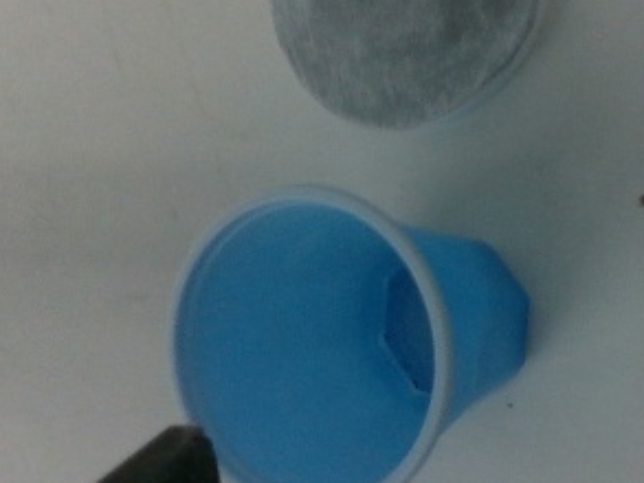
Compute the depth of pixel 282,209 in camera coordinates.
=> Around 22.3 centimetres.
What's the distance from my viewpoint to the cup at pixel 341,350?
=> Around 25.8 centimetres.
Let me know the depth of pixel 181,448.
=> Around 11.1 centimetres.
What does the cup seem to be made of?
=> Thin plastic
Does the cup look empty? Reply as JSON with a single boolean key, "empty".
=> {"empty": true}
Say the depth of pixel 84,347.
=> Around 34.0 centimetres.
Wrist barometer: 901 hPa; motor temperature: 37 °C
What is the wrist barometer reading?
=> The wrist barometer reads 901 hPa.
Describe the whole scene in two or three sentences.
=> A blue cup lies tipped on a pale surface, with its open mouth facing the camera. Above it, partly cut off by the top edge, is a round grey object with a fibrous-looking face. A dark, blurry tip pokes in at the bottom left.
